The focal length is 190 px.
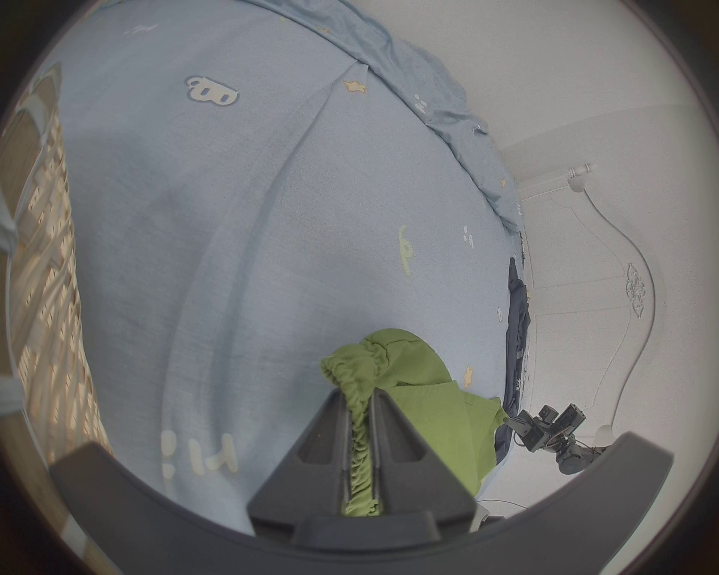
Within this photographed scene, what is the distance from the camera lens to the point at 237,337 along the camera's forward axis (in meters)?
0.095

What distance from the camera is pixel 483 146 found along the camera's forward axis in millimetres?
404

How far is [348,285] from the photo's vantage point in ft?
0.481

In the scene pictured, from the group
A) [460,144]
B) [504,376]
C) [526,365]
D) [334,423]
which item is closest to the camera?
[334,423]

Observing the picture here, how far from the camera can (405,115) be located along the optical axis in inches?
10.20

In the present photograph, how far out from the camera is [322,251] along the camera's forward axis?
5.35 inches

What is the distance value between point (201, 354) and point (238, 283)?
44mm

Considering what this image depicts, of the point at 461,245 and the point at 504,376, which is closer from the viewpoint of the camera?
the point at 461,245

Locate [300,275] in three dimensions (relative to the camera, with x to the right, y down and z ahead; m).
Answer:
(-0.038, -0.008, 0.124)

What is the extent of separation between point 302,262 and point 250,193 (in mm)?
57

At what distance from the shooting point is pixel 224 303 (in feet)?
0.304

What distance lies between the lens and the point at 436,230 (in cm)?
24.5

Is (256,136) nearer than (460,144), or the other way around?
(256,136)

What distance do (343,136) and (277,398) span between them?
229mm

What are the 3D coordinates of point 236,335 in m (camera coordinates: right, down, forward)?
(-0.068, 0.026, 0.095)

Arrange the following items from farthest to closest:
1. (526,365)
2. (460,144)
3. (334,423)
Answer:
(526,365), (460,144), (334,423)

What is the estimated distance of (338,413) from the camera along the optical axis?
0.069 m

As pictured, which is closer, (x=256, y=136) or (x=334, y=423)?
(x=334, y=423)

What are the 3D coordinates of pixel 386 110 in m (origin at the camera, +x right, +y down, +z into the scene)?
(0.040, -0.263, 0.224)

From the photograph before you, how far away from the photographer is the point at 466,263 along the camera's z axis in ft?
0.970

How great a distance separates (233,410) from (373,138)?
10.95 inches

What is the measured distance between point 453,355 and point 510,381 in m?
0.412

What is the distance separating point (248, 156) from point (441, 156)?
1.163 ft
